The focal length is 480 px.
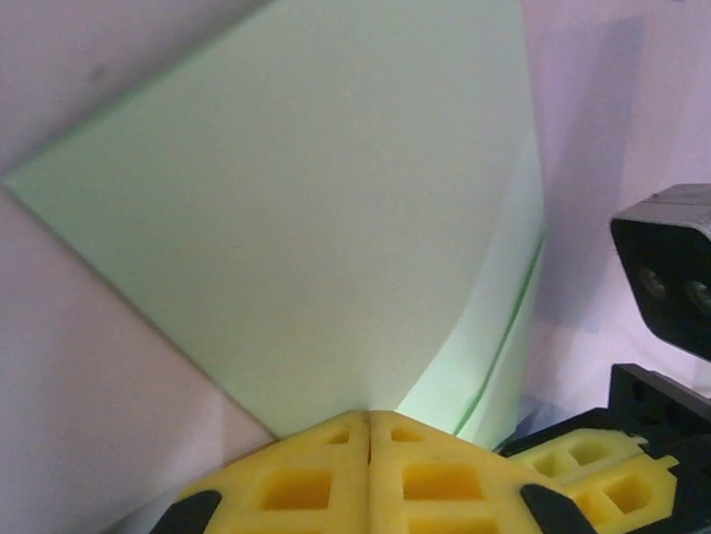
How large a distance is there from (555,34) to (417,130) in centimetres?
7.0

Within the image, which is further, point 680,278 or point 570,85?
point 570,85

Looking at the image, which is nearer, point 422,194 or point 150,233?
point 150,233

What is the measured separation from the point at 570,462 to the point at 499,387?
0.027m

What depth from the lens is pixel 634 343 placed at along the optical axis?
0.896ft

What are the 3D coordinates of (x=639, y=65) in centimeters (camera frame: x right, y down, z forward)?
(11.8, -8.3, 19.4)

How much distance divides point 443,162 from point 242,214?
2.03 inches

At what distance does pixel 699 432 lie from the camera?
13.5 centimetres

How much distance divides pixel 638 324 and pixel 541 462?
0.570ft

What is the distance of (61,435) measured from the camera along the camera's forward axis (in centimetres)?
5.8

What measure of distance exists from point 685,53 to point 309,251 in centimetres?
27.1

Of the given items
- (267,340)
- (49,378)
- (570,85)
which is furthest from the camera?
(570,85)

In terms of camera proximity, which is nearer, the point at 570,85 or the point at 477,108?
the point at 477,108

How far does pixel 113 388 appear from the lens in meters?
0.061

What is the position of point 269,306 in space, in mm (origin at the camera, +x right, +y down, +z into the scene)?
(-14, 6, 77)

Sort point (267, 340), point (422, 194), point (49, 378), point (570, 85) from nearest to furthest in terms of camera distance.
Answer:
point (49, 378), point (267, 340), point (422, 194), point (570, 85)

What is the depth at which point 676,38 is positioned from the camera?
0.752 ft

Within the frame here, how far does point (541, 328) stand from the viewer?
0.535 feet

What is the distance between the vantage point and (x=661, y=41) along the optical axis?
0.212 m

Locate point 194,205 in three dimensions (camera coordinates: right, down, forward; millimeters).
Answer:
(-22, -8, 64)

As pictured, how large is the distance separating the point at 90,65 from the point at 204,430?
51 millimetres

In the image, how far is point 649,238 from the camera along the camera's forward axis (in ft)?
0.401

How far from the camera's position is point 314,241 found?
0.266ft
